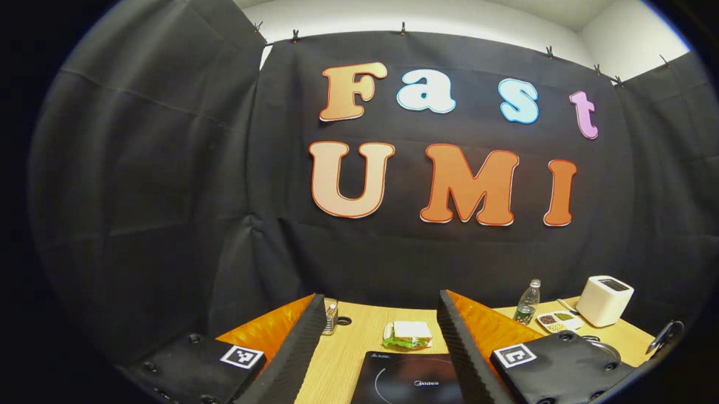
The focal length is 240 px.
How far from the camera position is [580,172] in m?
0.652

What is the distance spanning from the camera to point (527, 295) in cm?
47.8

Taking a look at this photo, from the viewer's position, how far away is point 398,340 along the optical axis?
1.660 feet

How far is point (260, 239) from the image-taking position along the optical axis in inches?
33.29

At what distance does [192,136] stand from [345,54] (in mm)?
696

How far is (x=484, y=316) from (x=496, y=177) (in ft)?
2.504

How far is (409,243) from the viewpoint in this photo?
2.581ft

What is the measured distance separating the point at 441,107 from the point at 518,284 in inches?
32.54

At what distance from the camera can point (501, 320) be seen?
0.296 feet

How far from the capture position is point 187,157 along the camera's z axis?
0.532 meters

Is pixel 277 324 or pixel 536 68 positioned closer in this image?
pixel 277 324

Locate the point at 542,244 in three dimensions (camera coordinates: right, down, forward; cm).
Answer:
(69.1, 19.9, 69.9)

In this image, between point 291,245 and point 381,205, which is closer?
point 381,205

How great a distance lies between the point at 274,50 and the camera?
0.830m

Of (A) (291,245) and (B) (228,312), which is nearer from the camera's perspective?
(B) (228,312)

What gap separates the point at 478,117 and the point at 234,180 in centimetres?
90.5

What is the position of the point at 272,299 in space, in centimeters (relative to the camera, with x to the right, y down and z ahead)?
(-36.8, 46.0, 86.9)

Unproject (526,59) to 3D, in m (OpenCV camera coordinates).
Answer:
(0.725, -0.714, 0.668)

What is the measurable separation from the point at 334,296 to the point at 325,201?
42.0 centimetres

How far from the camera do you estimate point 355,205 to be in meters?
0.819

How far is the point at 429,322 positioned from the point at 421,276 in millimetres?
201
